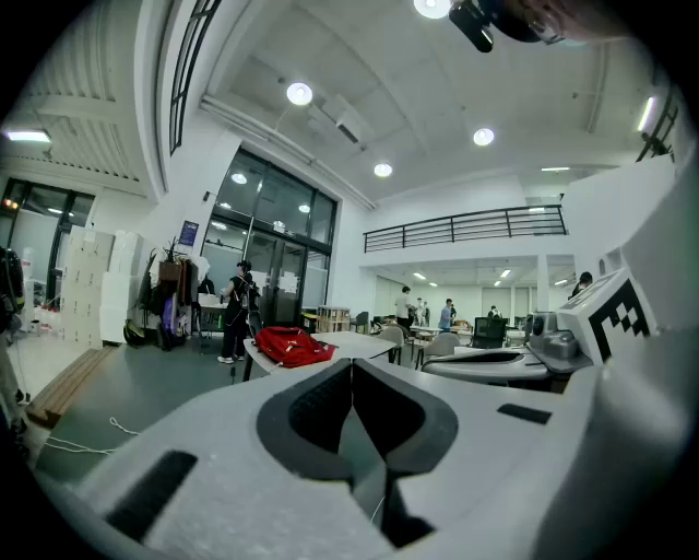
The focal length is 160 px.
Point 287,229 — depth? about 4.003m
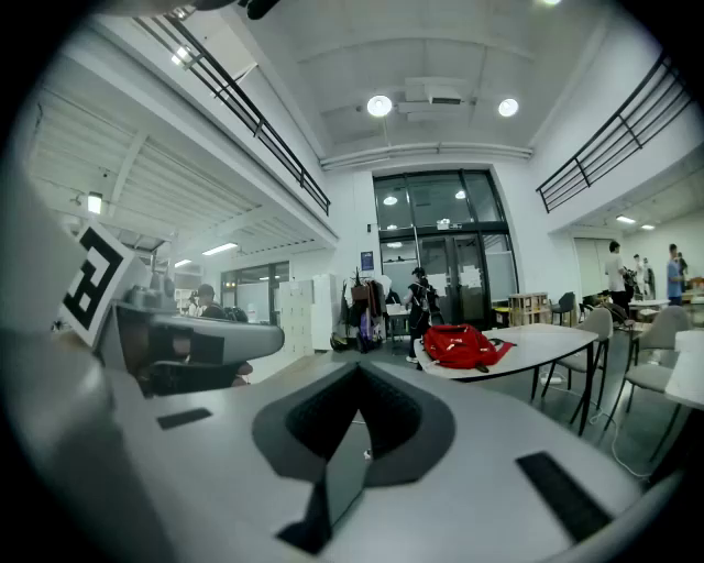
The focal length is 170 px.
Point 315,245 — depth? about 3.967m
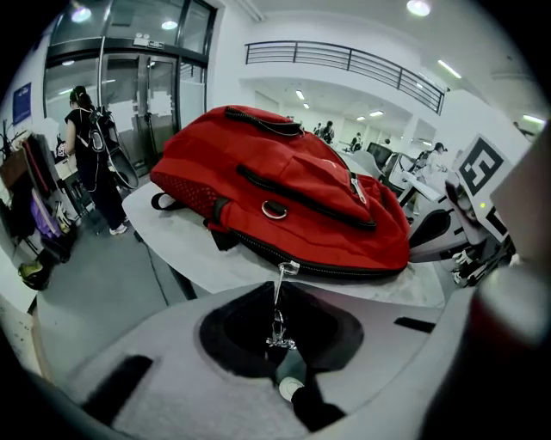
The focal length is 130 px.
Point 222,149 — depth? about 0.132m
